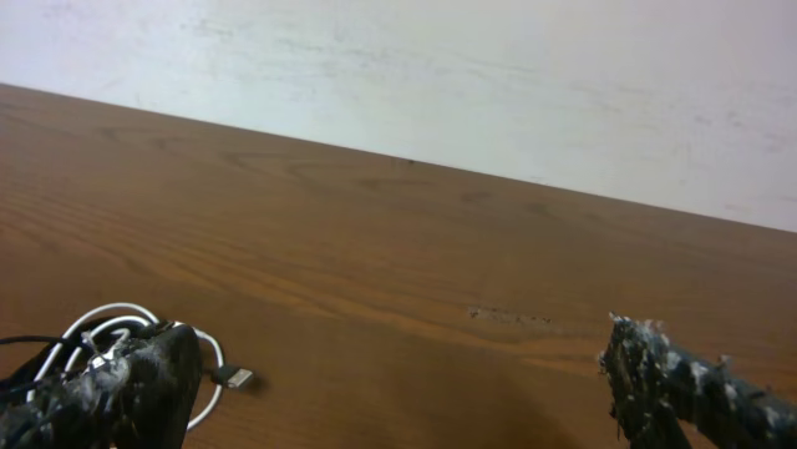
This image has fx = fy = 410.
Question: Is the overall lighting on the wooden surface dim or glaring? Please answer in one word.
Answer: Dim

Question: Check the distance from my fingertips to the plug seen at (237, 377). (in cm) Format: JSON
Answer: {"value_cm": 20.4}

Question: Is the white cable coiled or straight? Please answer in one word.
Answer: Coiled

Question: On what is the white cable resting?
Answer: On the brown wooden surface

